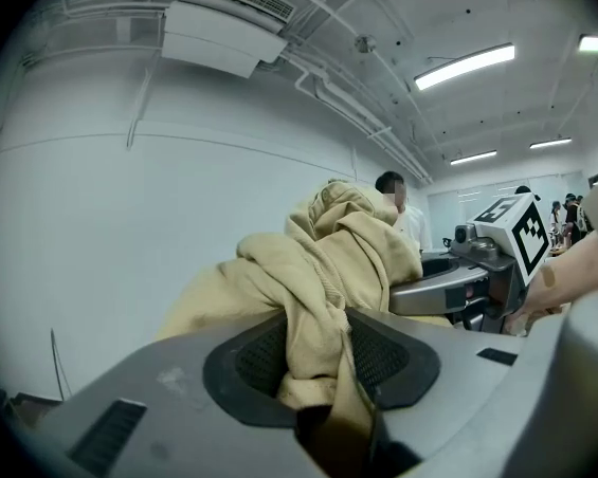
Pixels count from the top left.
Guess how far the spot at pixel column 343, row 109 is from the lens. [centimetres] 145.9 cm
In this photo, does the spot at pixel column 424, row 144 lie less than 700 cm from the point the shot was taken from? Yes
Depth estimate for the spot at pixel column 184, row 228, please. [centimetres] 103.3 cm
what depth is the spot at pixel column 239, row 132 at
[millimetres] 1256 mm
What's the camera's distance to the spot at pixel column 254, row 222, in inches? 53.0 in
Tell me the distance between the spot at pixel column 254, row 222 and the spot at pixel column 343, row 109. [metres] 1.604 m
